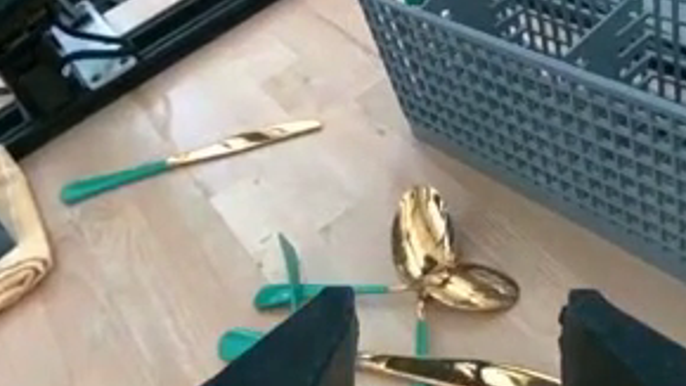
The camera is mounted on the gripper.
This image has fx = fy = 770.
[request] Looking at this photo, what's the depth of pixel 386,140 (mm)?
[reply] 577 mm
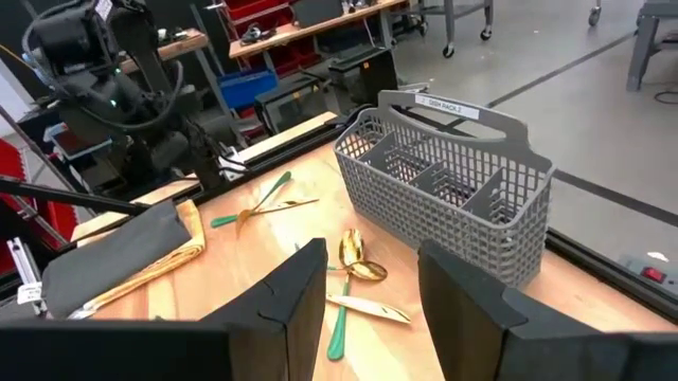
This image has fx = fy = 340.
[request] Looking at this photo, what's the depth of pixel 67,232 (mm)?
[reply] 1609 mm
